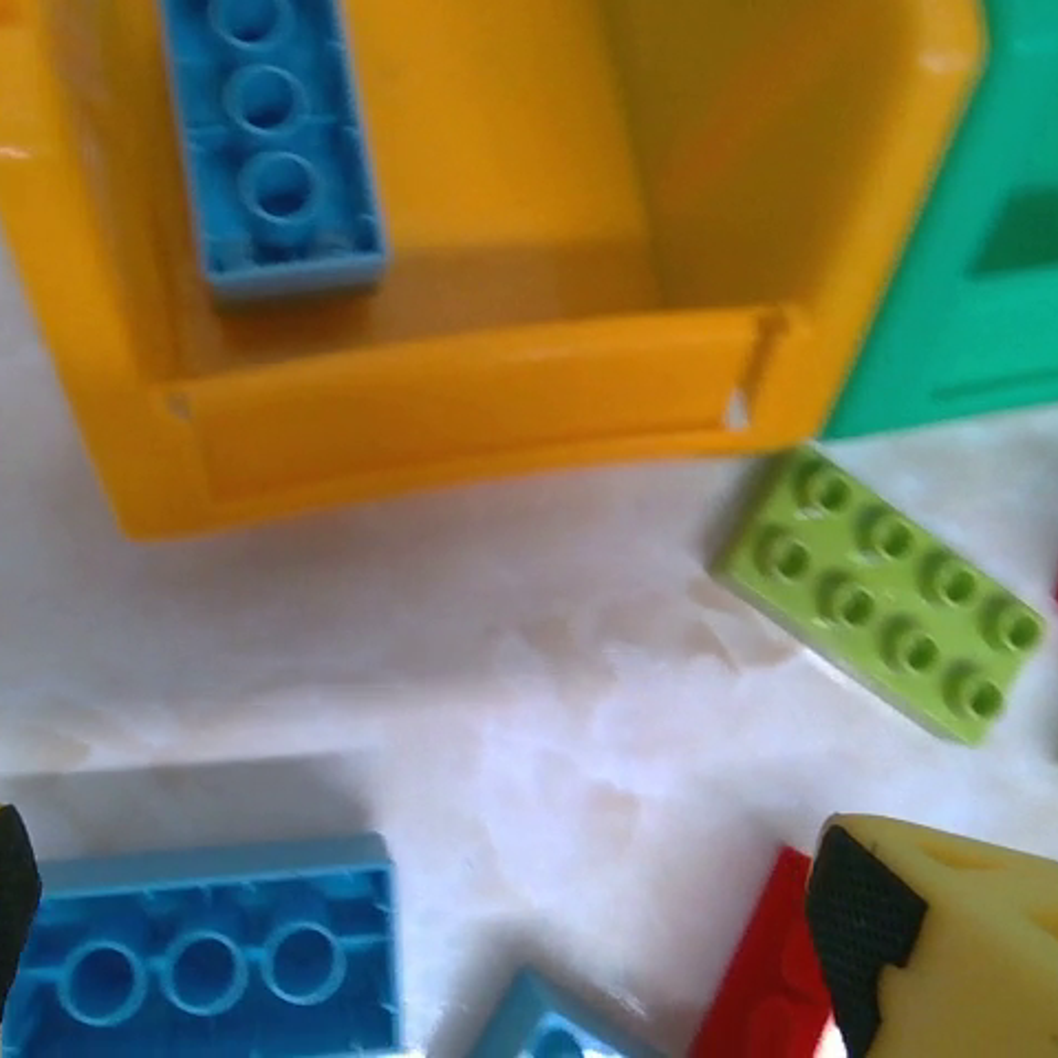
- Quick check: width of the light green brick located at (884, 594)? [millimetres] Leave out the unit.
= 33
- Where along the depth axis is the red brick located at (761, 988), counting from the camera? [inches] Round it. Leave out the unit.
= 6
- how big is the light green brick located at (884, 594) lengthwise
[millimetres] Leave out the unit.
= 63
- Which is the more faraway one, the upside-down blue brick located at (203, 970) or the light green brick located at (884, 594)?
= light green brick
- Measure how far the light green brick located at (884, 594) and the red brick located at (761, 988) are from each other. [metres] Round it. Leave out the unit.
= 0.08
